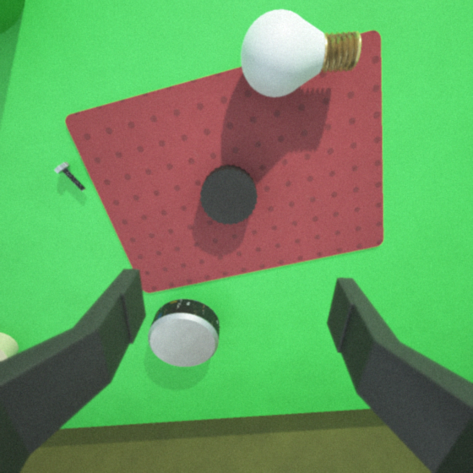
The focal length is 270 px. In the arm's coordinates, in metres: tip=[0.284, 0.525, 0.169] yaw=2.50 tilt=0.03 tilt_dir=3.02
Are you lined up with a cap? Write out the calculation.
Cap: pixel (228, 194)
Spot straight below the gripper: (235, 185)
Error right in the image ≈ -0.006 m
Error up in the image ≈ -0.008 m
Image right, in the arm's axes = (cos(yaw), sin(yaw)) = (cos(2.50), sin(2.50)) = (-0.801, 0.598)
Image up, in the arm's axes = (-sin(yaw), cos(yaw)) = (-0.598, -0.801)
Move = error right · image right + error up · image up = -0.006 · (-0.801, 0.598) + (-0.008) · (-0.598, -0.801) = (0.010, 0.003) m
Goal = tip + move = (0.284, 0.525) + (0.010, 0.003) = (0.294, 0.528) m
Length of the move = √(0.010² + 0.003²) = 0.010 m
Lined up (within 0.02 m)? 0.010 < 0.02, so yes
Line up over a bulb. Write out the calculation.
Bulb: pixel (293, 52)
Spot straight below the gripper: (235, 185)
Error right in the image ≈ 0.036 m
Error up in the image ≈ 0.101 m
Image right, in the arm's axes = (cos(yaw), sin(yaw)) = (cos(2.50), sin(2.50)) = (-0.801, 0.598)
Image up, in the arm's axes = (-sin(yaw), cos(yaw)) = (-0.598, -0.801)
Move = error right · image right + error up · image up = 0.036 · (-0.801, 0.598) + 0.101 · (-0.598, -0.801) = (-0.089, -0.059) m
Goal = tip + move = (0.284, 0.525) + (-0.089, -0.059) = (0.195, 0.466) m
Length of the move = √((-0.089)² + (-0.059)²) = 0.107 m
Already lined up (within 0.02 m)? 0.107 ≥ 0.02, so no
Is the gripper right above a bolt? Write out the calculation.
Bolt: pixel (69, 175)
Spot straight below the gripper: (235, 185)
Error right in the image ≈ -0.161 m
Error up in the image ≈ 0.002 m
Image right, in the arm's axes = (cos(yaw), sin(yaw)) = (cos(2.50), sin(2.50)) = (-0.801, 0.598)
Image up, in the arm's axes = (-sin(yaw), cos(yaw)) = (-0.598, -0.801)
Move = error right · image right + error up · image up = -0.161 · (-0.801, 0.598) + 0.002 · (-0.598, -0.801) = (0.128, -0.098) m
Goal = tip + move = (0.284, 0.525) + (0.128, -0.098) = (0.412, 0.427) m
Length of the move = √(0.128² + (-0.098)²) = 0.161 m
Lined up (within 0.02 m)? 0.161 ≥ 0.02, so no
